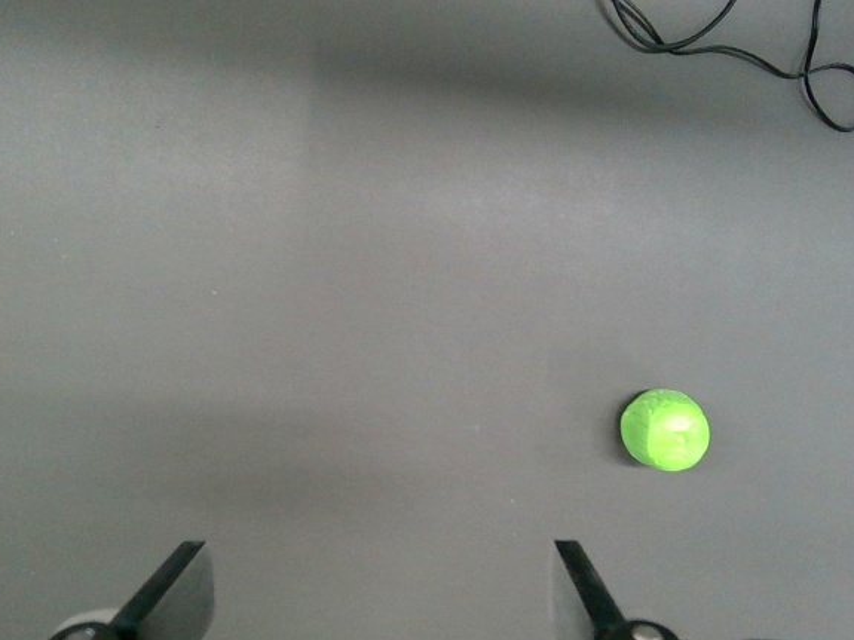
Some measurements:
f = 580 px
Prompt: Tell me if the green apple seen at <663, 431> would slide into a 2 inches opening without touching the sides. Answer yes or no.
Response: No.

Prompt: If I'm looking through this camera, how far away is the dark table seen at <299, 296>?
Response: About 22.1 inches.

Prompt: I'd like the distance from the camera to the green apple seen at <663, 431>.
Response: About 19.9 inches.

